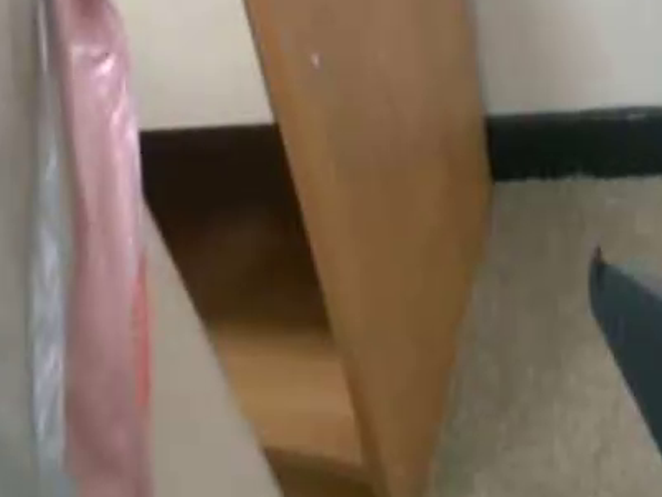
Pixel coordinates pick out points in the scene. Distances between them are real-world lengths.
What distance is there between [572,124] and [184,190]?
36.7cm

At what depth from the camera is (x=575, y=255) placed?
27.63 inches

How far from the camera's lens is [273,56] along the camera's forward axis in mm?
415

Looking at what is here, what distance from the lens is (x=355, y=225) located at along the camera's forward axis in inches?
19.55

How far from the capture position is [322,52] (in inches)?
17.94

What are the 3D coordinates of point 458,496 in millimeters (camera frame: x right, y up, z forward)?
(88, -133, 597)

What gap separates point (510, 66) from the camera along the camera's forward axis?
74.0 cm

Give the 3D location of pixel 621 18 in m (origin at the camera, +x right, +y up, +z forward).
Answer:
(0.230, 0.140, 0.686)

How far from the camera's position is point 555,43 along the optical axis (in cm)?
71.5

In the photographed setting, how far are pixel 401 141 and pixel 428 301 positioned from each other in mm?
99

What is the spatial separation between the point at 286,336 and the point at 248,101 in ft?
0.815

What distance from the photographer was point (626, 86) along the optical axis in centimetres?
71.4

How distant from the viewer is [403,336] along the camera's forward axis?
22.39 inches

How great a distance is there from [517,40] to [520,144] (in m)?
0.076

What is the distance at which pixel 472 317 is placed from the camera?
692mm

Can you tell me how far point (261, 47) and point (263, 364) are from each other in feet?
0.897

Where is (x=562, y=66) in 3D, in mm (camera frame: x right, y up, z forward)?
(195, 118, 725)

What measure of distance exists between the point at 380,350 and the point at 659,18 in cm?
32.5
